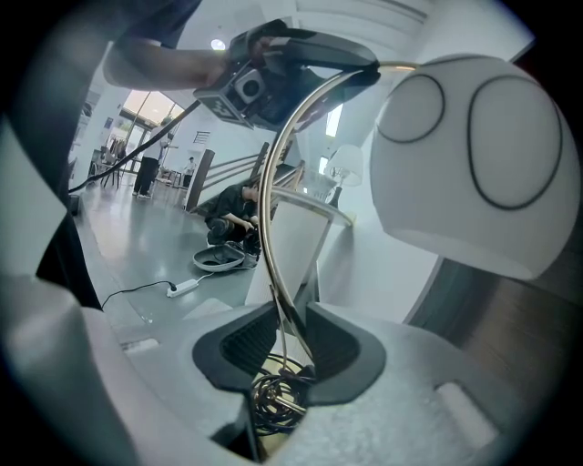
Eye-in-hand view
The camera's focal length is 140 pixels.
Input: What's the distance to the point at (324, 223) from the camera position?
(a) 5.7 ft
(b) 9.1 ft
(c) 3.5 ft
(d) 2.2 ft
Output: d
Input: What's the distance to the point at (244, 203) from the camera position?
(a) 8.2 ft
(b) 2.7 ft
(c) 4.7 ft
(d) 1.6 ft
Output: c
Input: What's the distance to the point at (209, 162) from the camera position?
(a) 4.4 ft
(b) 7.6 ft
Output: b
Input: What's the distance to the point at (220, 142) from the camera position?
(a) 15.8 ft
(b) 2.2 ft
(c) 8.2 ft
(d) 4.2 ft
Output: c
Input: What's the distance to the point at (167, 211) from the camera position?
(a) 16.8 ft
(b) 10.3 ft
(c) 6.3 ft
Output: c
Input: What's the distance to the point at (291, 273) from the camera position?
(a) 2.3 ft
(b) 3.9 ft
Output: a
Input: How far from the point at (167, 211) is the point at (209, 162)?
(a) 6.5 ft
(b) 2.5 ft
(c) 4.0 ft
Output: c
